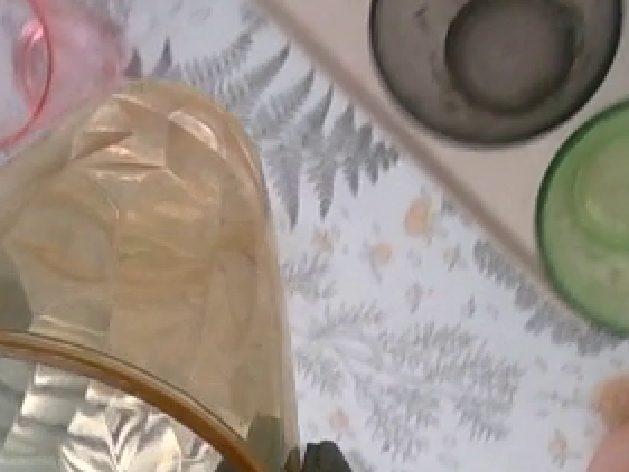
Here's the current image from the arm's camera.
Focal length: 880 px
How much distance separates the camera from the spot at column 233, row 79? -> 47.4 centimetres, roughly.
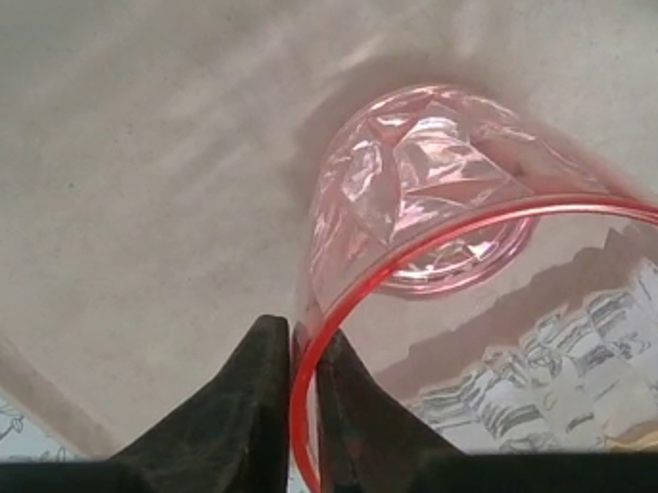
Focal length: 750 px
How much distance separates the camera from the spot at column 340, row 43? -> 18.8 centimetres, roughly.
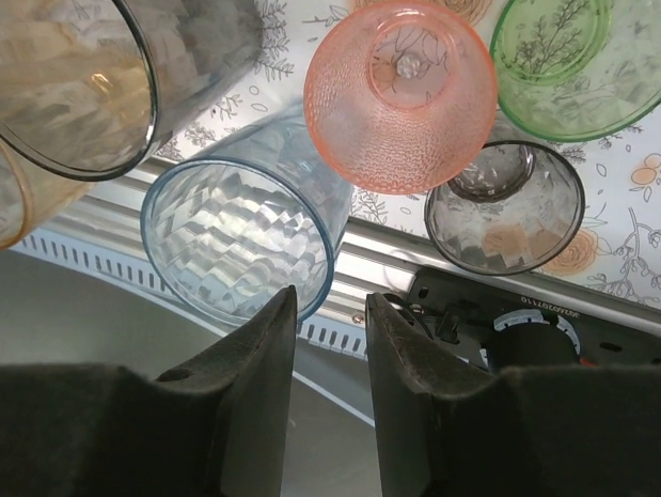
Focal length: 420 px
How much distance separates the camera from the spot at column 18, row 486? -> 3.0 centimetres, roughly.
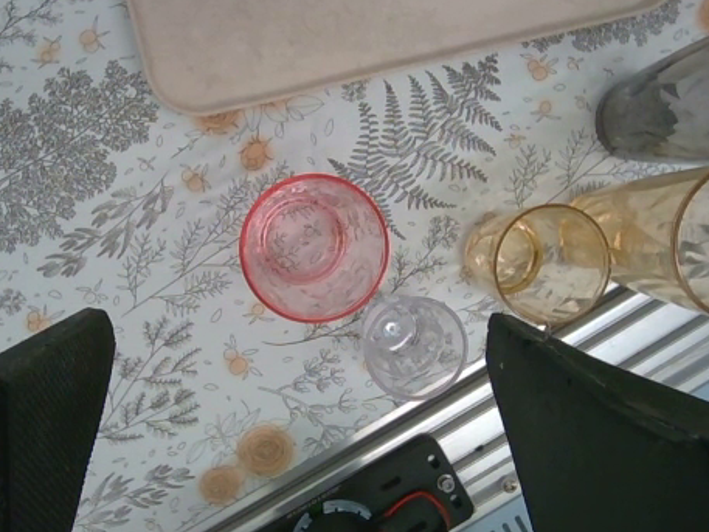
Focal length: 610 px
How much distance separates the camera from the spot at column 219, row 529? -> 43.8 centimetres, roughly.
